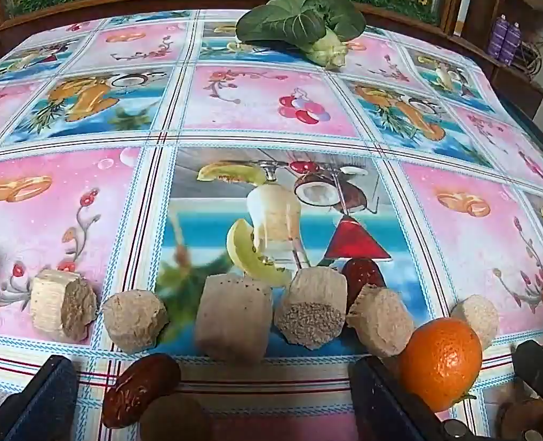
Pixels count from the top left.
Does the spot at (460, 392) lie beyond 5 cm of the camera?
Yes.
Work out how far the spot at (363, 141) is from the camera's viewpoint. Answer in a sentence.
It's about 22.5 cm away.
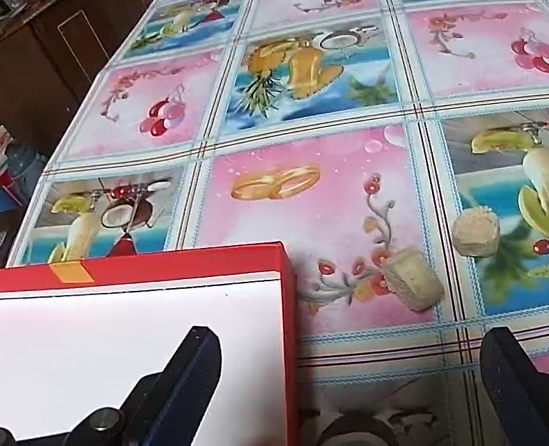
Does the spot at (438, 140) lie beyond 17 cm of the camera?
Yes.
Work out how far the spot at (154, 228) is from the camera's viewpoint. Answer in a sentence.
It's about 25.9 cm away.
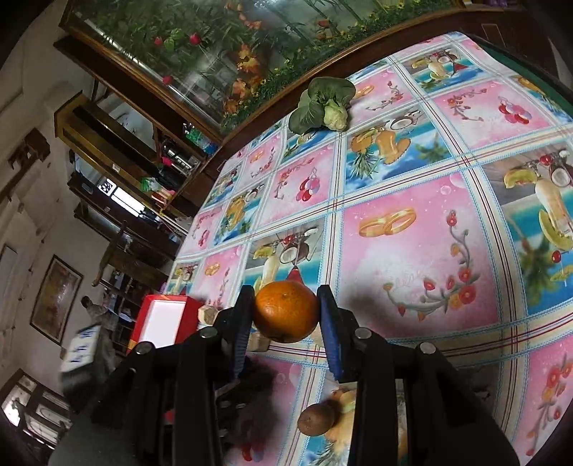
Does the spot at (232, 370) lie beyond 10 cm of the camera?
No.
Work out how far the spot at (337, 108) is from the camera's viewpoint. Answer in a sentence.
It's about 29.6 cm away.
